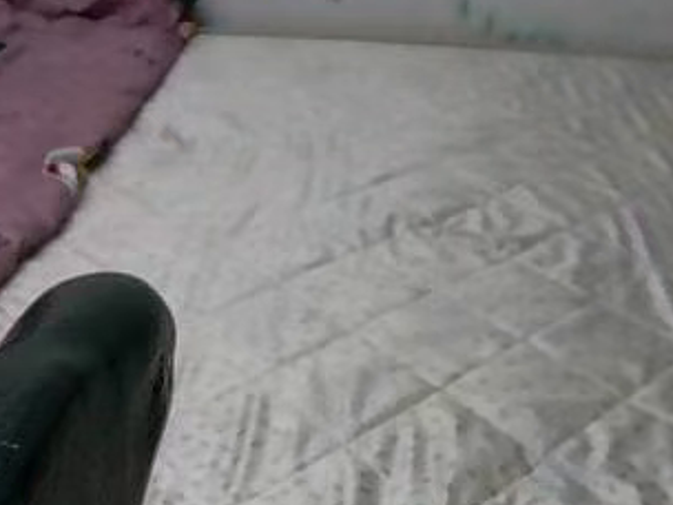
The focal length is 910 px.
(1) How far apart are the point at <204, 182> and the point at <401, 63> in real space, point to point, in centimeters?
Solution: It comes to 42.5 centimeters.
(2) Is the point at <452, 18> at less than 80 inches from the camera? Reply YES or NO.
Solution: YES
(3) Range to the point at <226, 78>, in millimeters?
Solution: Roughly 1177 millimeters.
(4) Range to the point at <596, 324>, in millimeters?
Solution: Approximately 727 millimeters.
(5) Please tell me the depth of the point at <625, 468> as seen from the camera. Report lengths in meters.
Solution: 0.588 meters or so.
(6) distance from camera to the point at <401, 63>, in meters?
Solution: It's 1.239 meters away.
